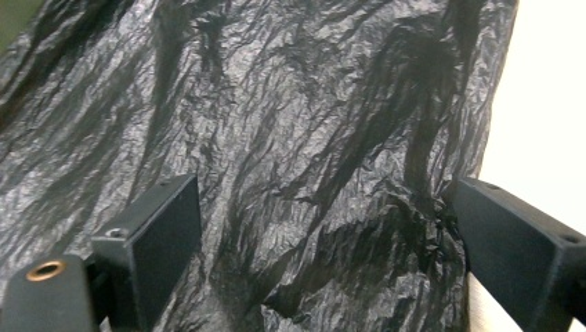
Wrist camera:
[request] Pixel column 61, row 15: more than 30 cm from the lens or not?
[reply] No
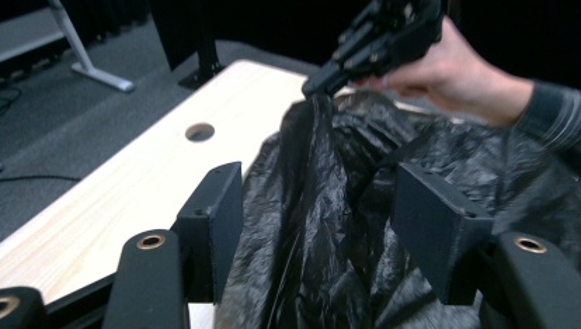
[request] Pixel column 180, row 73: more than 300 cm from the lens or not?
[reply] No
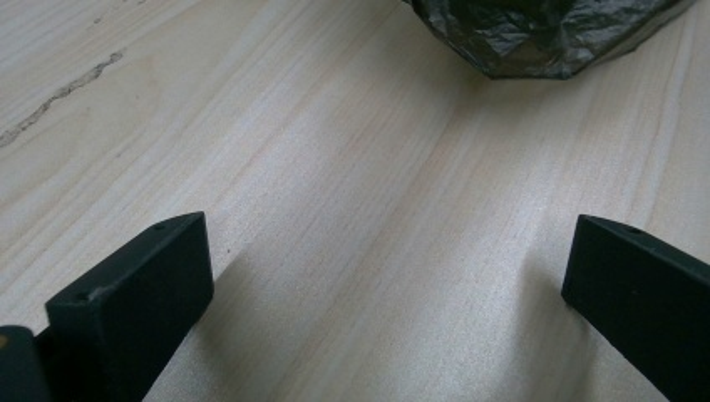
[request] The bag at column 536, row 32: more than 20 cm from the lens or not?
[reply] No
